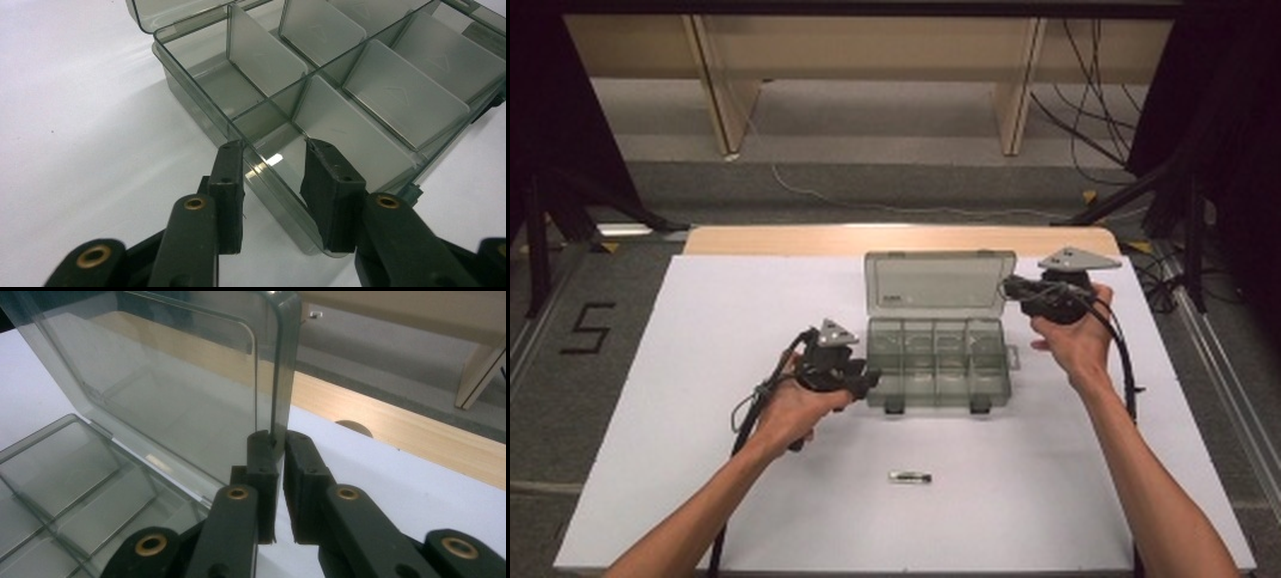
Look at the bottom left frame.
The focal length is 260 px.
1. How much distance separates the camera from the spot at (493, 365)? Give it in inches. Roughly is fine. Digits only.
46
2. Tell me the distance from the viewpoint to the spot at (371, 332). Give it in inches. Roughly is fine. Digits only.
78
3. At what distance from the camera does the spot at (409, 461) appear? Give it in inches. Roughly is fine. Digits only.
9
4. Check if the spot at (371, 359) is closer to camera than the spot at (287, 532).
No
